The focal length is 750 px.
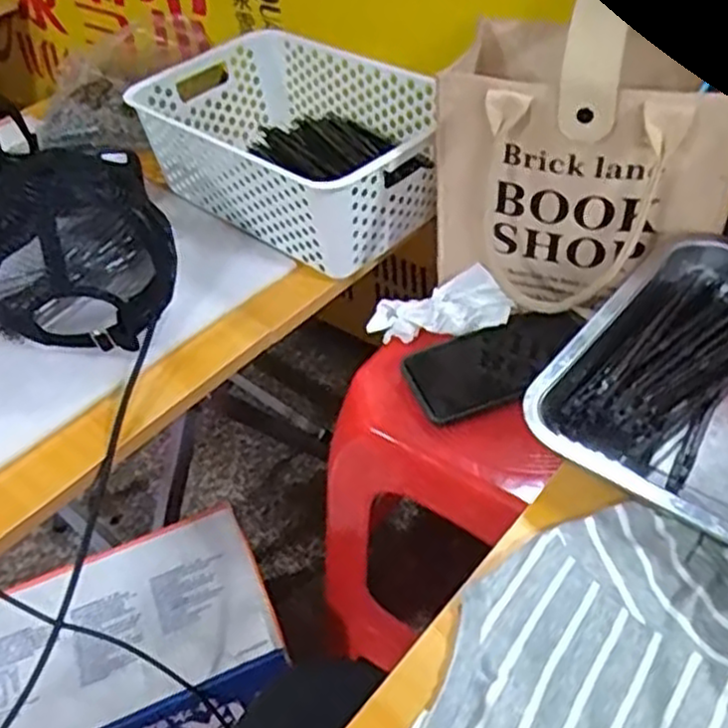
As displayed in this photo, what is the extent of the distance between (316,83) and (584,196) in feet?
1.258

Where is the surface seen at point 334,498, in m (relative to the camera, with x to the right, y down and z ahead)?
(-0.028, 0.129, 0.722)

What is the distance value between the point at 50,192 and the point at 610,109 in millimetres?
426

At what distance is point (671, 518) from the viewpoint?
0.440 meters

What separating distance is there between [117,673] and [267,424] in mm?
497

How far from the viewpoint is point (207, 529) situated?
0.864 m

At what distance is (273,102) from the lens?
0.871 m

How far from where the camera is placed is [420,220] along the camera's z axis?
0.715 metres

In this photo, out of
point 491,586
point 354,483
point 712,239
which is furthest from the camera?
point 354,483

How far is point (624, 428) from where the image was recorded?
1.511 feet

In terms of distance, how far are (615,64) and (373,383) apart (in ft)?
1.030

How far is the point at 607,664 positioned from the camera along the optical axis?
0.384 metres

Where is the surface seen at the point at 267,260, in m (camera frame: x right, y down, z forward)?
(-0.094, -0.101, 0.730)

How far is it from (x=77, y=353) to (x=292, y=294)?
0.191m

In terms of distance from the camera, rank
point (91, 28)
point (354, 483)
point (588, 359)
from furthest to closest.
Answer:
point (91, 28) → point (354, 483) → point (588, 359)

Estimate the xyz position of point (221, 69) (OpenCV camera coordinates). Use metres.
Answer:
(-0.162, -0.335, 0.855)

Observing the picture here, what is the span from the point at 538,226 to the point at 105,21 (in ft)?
2.701

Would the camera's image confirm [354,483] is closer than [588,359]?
No

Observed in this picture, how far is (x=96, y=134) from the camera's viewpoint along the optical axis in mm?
839

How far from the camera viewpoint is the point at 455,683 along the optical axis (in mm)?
384

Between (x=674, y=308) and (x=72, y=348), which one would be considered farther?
(x=72, y=348)

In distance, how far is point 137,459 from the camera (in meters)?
1.184

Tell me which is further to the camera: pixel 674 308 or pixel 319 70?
pixel 319 70
